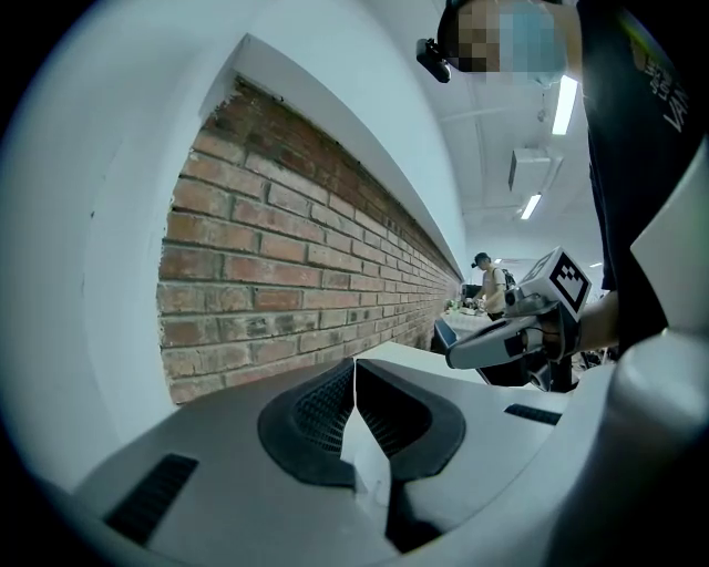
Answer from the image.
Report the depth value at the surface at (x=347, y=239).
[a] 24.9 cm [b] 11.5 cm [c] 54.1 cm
[c] 54.1 cm
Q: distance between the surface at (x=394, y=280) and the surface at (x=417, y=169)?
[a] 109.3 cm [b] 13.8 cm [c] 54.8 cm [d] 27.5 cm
[c] 54.8 cm
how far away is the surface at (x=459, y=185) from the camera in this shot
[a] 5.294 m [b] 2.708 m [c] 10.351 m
[b] 2.708 m
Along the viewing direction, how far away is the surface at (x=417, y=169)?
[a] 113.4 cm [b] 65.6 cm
[b] 65.6 cm
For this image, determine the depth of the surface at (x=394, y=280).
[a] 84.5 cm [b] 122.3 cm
[a] 84.5 cm
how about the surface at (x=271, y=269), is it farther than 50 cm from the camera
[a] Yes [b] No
[b] No
